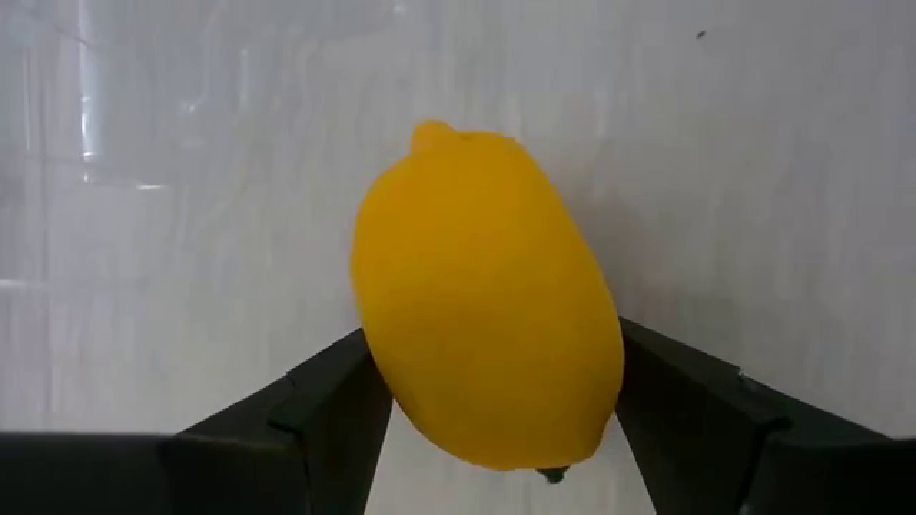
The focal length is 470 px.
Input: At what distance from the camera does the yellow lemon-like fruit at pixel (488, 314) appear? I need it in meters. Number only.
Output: 0.075
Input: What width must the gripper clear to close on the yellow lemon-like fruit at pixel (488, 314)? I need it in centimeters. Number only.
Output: 4.2
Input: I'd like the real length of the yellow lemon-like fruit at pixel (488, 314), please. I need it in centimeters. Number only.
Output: 6.2
